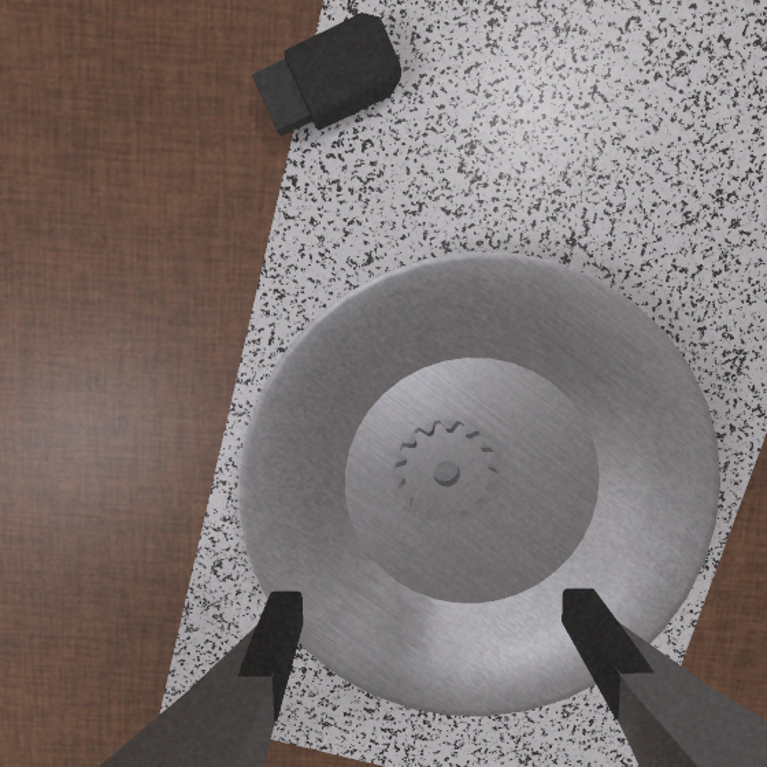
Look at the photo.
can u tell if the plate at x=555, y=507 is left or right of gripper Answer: To bring the tool in line with the plate at x=555, y=507, nudge it right.
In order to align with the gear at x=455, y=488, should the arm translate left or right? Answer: Relative to the gripper, the gear at x=455, y=488 is on the right.
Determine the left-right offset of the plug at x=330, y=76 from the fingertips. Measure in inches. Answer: Taken left-right from the claw, the plug at x=330, y=76 is located 1.3 in to the left.
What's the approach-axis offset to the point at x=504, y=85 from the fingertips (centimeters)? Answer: In the pointing direction, the distance still to close between the jaws and the point at x=504, y=85 is 11.5 cm.
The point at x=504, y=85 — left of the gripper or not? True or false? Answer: False
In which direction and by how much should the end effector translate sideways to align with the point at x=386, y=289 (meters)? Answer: Seen from the wrist camera, the point at x=386, y=289 is offset from the fingertips by 0.011 m to the left.
